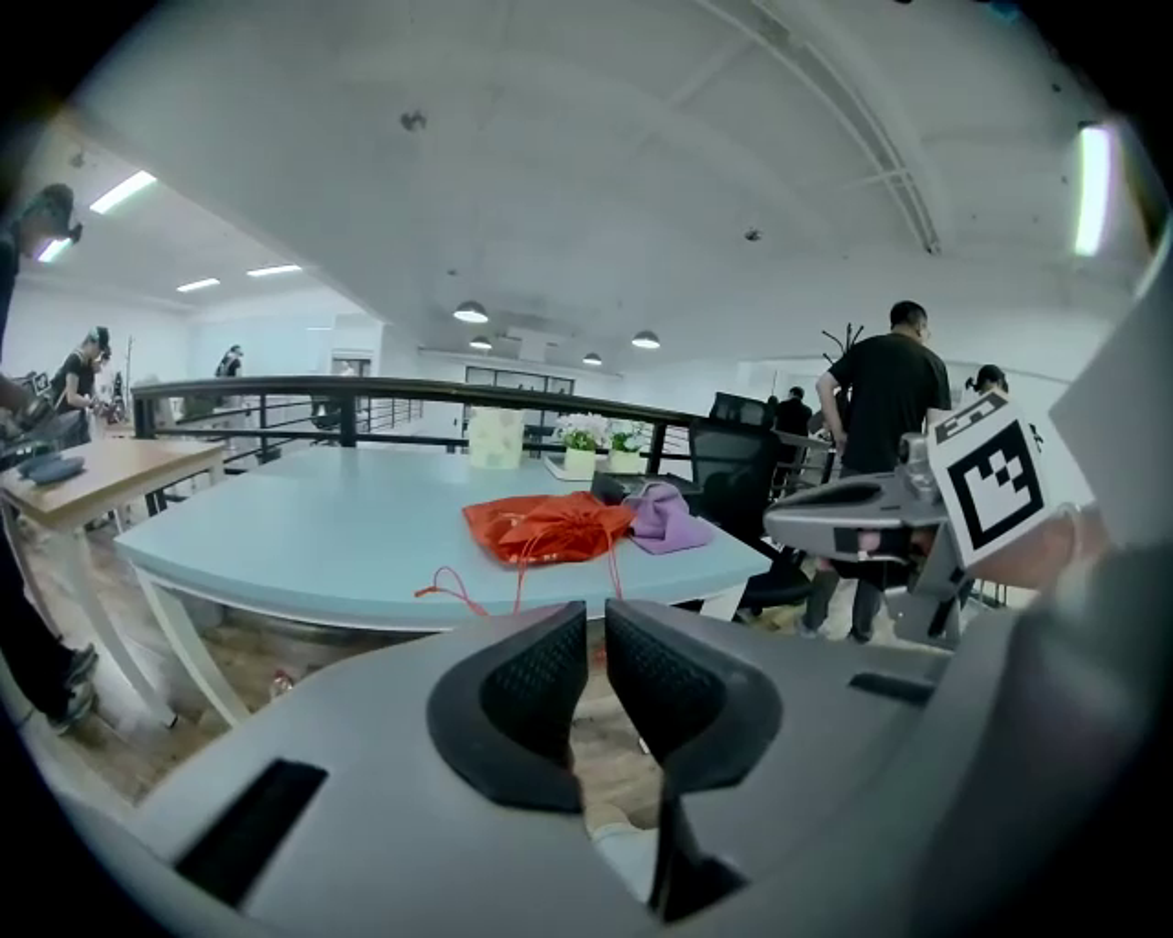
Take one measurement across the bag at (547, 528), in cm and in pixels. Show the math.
Real size ≈ 23.6 cm
Endpoints: (473, 540), (633, 516)
Size in the image = √((633 − 473)² + (540 − 516)²) = 162 px
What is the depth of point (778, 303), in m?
3.194
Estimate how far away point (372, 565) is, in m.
0.294
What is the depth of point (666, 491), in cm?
56.4
